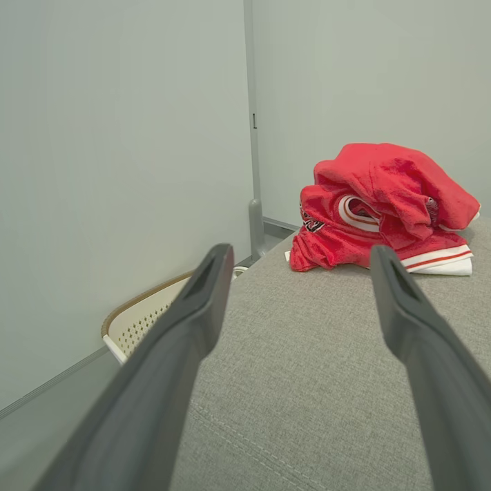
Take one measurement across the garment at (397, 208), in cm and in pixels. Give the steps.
Actual size ≈ 21.6 cm
Edge pixels: (299, 206), (479, 211)
Size in pixels = √((479 − 299)² + (211 − 206)²) = 180 px
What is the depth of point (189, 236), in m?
0.760
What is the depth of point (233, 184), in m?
0.825
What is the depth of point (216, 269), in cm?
9.3
